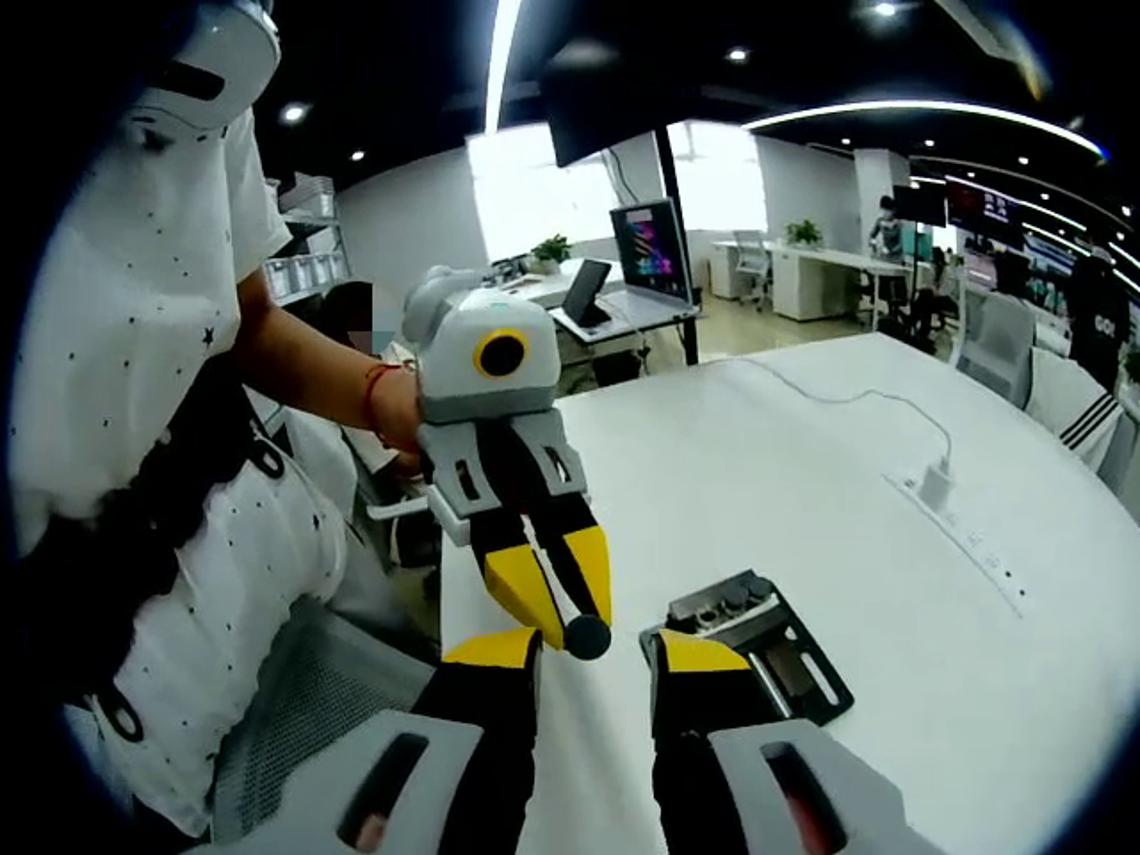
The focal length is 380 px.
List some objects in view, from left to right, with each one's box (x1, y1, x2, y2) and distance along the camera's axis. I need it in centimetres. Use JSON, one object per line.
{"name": "green potted plant", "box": [531, 235, 570, 274], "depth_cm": 279.0}
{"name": "white desk", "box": [550, 289, 700, 346], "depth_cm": 80.9}
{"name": "black monitor", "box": [561, 260, 611, 326], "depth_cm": 81.9}
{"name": "black monitor", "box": [611, 200, 691, 303], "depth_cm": 75.1}
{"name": "white desk", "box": [712, 240, 908, 321], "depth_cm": 285.9}
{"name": "gray office chair", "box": [734, 230, 771, 310], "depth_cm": 335.0}
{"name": "green potted plant", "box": [786, 219, 823, 248], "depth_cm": 284.3}

